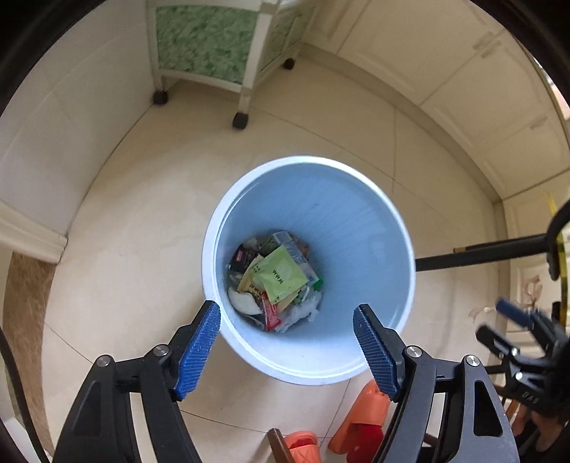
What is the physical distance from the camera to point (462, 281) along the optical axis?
25.69 inches

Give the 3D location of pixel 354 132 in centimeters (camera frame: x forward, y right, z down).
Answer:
(64.1, 21.2, -37.9)

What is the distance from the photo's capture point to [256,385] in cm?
42.7

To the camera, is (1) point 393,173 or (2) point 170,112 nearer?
(2) point 170,112

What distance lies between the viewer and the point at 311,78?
2.102 ft

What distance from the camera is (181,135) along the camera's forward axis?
0.503 metres

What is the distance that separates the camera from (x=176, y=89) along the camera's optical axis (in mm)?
514

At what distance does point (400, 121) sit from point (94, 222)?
1.072m

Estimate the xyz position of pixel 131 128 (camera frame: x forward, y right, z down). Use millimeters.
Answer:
(467, -452, -352)

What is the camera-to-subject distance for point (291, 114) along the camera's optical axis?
1.948 ft

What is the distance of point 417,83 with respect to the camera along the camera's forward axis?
0.614 metres

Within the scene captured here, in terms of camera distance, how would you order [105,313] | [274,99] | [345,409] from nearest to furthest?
[105,313] < [345,409] < [274,99]

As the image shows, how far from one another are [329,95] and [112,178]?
2.370 feet

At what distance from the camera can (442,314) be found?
605 millimetres

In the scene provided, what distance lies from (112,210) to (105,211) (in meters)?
0.021

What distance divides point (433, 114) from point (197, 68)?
36.69 inches

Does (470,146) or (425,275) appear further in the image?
(470,146)

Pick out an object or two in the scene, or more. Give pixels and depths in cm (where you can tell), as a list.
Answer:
- light blue round bin (349, 221)
- black rod (481, 253): 31.2 cm
